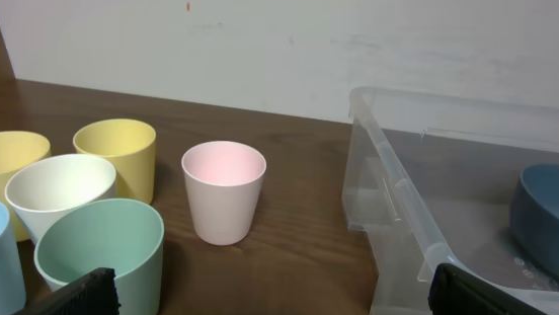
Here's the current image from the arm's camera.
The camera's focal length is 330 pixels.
- what is distance of the spot at [493, 99] to the camera
A) 0.571 m B) 0.394 m C) 0.828 m
- A
- Quick check: how far is the spot at [529, 203] from the spot at [432, 160]?
A) 0.055 m B) 0.103 m C) 0.030 m D) 0.192 m
- B
- Guess how far the spot at [307, 216] is from the lens.
A) 0.382 m B) 0.726 m
- A
